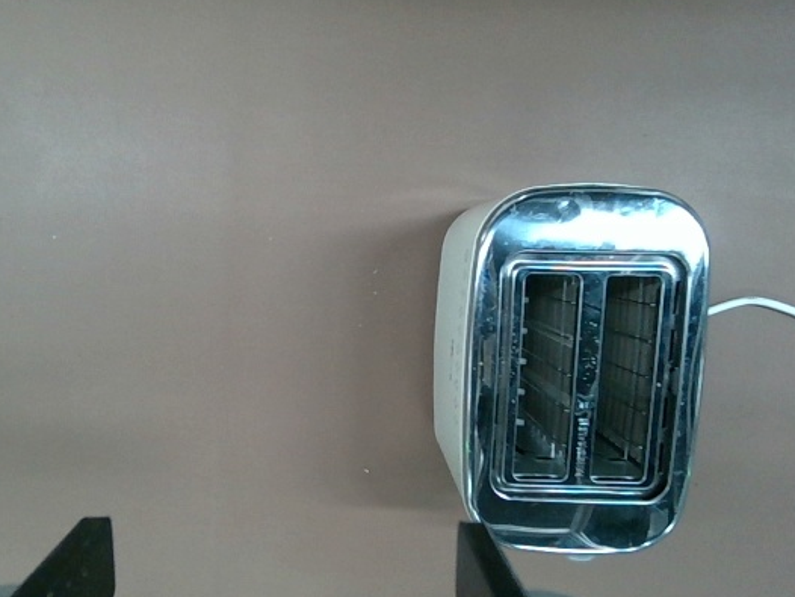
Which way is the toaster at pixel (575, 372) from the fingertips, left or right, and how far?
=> Right 18.1 cm
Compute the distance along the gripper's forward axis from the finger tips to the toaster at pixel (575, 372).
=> 23.3 cm
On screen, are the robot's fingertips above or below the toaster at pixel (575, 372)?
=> Below
